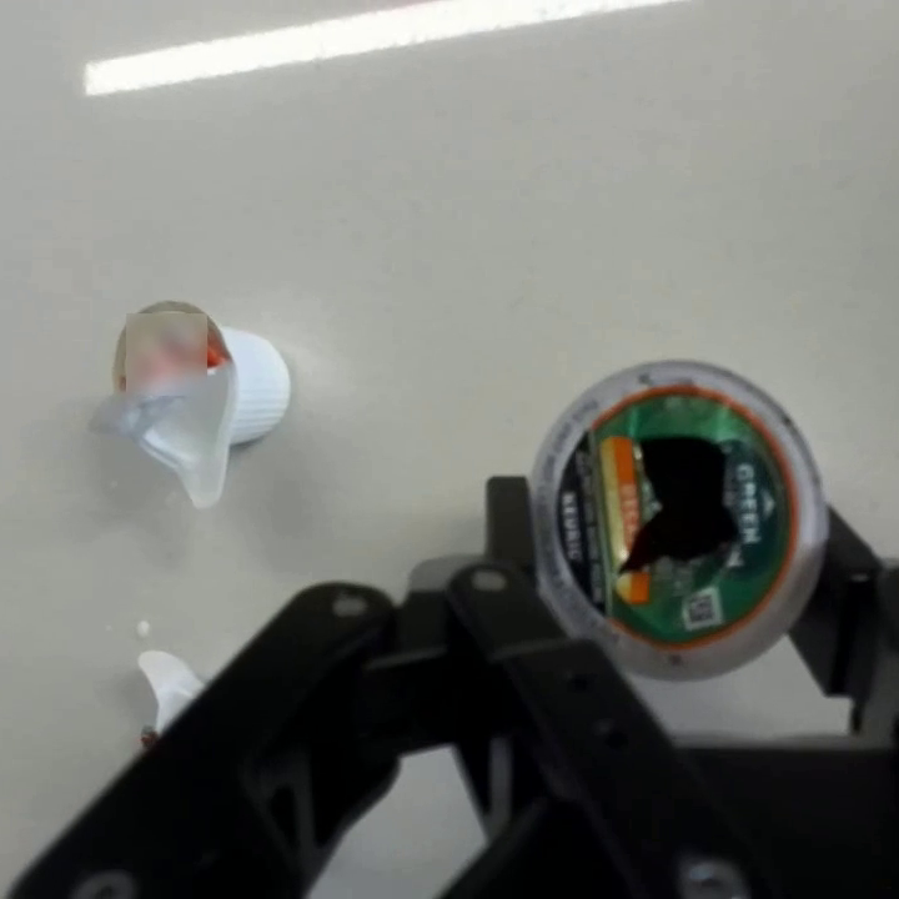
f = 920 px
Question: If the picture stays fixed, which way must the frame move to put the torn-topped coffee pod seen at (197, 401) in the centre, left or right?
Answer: left

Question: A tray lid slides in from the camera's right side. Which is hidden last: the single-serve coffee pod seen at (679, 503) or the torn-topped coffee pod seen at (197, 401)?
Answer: the torn-topped coffee pod

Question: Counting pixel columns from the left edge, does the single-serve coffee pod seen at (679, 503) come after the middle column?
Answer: yes

